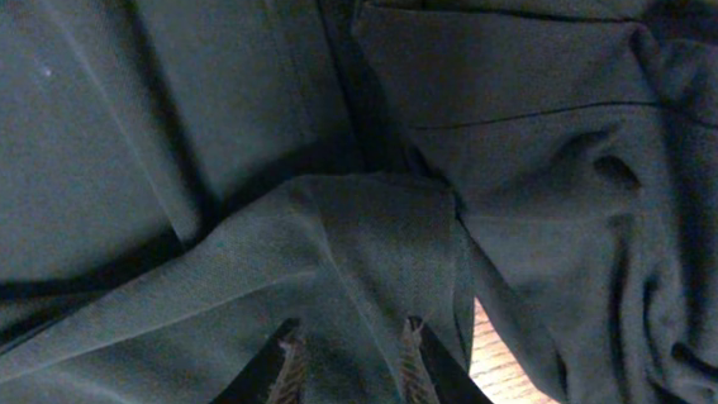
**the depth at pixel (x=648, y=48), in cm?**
12.4 cm.

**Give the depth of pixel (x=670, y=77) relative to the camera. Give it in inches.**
4.8 in.

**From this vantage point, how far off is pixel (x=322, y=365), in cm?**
15.5 cm.

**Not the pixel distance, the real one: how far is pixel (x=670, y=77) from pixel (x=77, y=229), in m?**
0.215 m.

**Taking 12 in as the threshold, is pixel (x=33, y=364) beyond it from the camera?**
No.

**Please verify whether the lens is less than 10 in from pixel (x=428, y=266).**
Yes.

